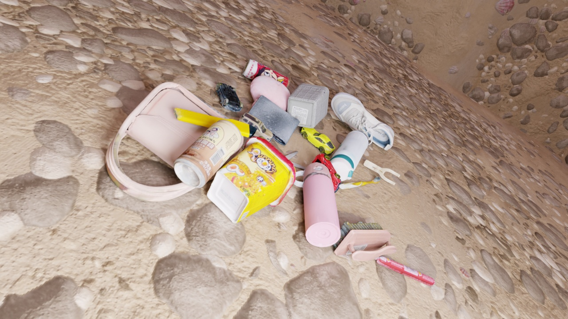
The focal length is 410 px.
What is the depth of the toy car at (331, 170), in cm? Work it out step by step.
Edge pixels: (315, 157), (338, 187)
Physical size ≈ 8.9 cm
Size in the image = √((338 - 315)² + (187 - 157)²) = 38 px
Depth = focal length · physical size / size in the image = 410 · 8.9 / 38 = 96.0 cm
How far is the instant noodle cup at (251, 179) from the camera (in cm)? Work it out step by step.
Edge pixels: (222, 212), (282, 153)
Physical size ≈ 14.8 cm
Size in the image = √((282 - 222)² + (212 - 153)²) = 84 px
Depth = focal length · physical size / size in the image = 410 · 14.8 / 84 = 72.2 cm
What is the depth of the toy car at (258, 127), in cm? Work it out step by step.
Edge pixels: (243, 114), (270, 141)
Physical size ≈ 8.8 cm
Size in the image = √((270 - 243)² + (141 - 114)²) = 38 px
Depth = focal length · physical size / size in the image = 410 · 8.8 / 38 = 94.9 cm
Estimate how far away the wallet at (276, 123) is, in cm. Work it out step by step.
Edge pixels: (252, 106), (292, 134)
Physical size ≈ 12.0 cm
Size in the image = √((292 - 252)² + (134 - 106)²) = 49 px
Depth = focal length · physical size / size in the image = 410 · 12.0 / 49 = 100.4 cm
